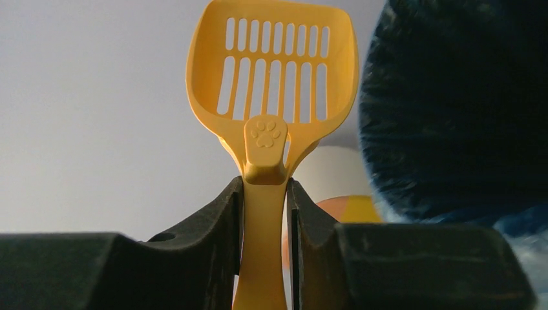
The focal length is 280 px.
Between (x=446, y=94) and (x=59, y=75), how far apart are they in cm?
65.1

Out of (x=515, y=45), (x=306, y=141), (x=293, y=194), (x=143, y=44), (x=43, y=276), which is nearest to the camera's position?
(x=43, y=276)

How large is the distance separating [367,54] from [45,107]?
2.019ft

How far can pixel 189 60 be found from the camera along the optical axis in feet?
0.569

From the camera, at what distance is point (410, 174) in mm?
232

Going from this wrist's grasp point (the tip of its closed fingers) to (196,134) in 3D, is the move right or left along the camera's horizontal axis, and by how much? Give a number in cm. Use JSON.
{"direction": "left", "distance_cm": 17.1}

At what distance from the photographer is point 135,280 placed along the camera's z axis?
4.2cm

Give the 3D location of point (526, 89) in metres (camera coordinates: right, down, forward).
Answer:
(0.220, -0.057, 0.247)

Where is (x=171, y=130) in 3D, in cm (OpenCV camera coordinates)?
(-22.6, -4.8, 58.9)

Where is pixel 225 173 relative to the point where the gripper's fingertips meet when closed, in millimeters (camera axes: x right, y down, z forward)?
(-116, 26, 486)

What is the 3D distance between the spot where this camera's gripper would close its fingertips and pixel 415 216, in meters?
0.100

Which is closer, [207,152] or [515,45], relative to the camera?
[515,45]

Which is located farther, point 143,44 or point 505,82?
point 143,44

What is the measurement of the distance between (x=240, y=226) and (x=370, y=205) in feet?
1.197

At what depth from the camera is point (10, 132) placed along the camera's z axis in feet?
1.824

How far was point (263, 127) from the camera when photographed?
0.434ft

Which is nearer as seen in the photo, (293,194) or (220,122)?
(293,194)

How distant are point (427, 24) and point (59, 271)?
0.957 ft

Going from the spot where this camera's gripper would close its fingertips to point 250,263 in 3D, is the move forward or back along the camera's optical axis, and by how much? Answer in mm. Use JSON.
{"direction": "back", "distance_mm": 29}

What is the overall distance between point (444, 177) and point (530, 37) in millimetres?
139

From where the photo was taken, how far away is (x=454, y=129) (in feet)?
0.850

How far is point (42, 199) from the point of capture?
60.8 centimetres

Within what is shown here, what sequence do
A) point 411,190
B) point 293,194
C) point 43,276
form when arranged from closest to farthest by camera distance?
point 43,276
point 293,194
point 411,190

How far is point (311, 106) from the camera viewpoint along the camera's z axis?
0.188 meters

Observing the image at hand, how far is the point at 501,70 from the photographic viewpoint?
0.248 m

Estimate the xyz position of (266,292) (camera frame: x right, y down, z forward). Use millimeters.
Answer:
(-5, 58, 116)

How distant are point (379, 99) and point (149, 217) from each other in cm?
59.1
